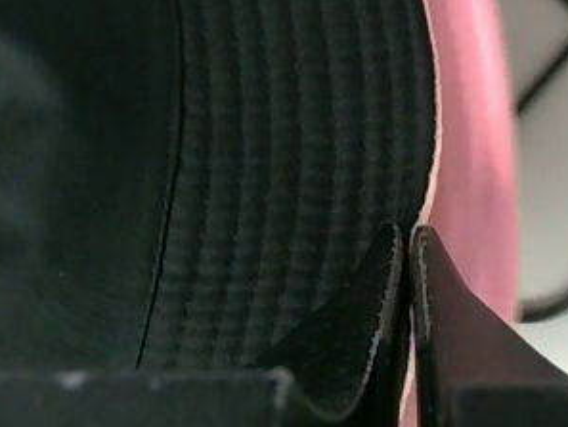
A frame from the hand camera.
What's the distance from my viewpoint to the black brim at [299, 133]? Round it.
16 centimeters

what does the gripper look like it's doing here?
It seems to be gripping or about to grip the edge of a dark hat-like item.

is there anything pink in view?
Yes, on the right side.

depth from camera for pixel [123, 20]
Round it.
17 centimeters

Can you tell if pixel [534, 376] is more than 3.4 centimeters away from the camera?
yes

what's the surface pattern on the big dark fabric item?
It has rows of curved, stitched ridges running along it.

